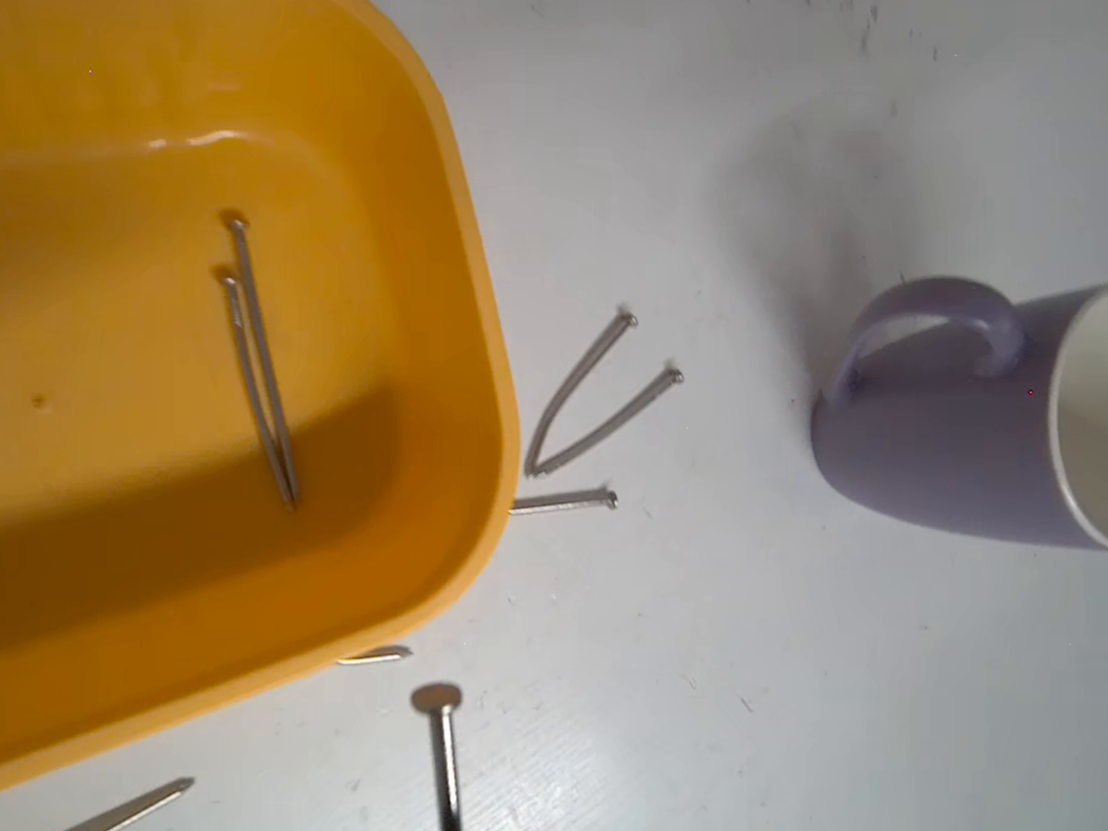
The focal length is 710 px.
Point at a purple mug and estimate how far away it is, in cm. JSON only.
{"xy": [1014, 432], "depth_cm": 21.6}
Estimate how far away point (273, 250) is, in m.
0.232
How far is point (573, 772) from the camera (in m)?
0.273
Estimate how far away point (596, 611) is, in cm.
27.6
